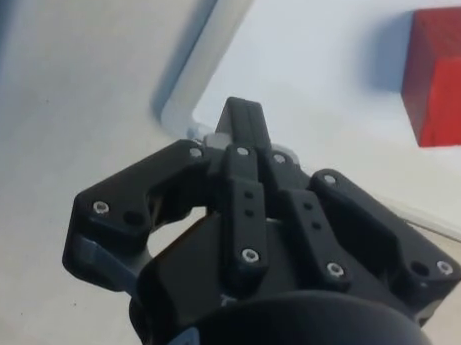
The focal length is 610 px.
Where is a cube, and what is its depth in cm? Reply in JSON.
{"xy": [447, 77], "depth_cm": 27.5}
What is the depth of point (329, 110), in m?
0.355
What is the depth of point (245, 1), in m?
0.314
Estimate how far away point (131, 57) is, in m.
0.346
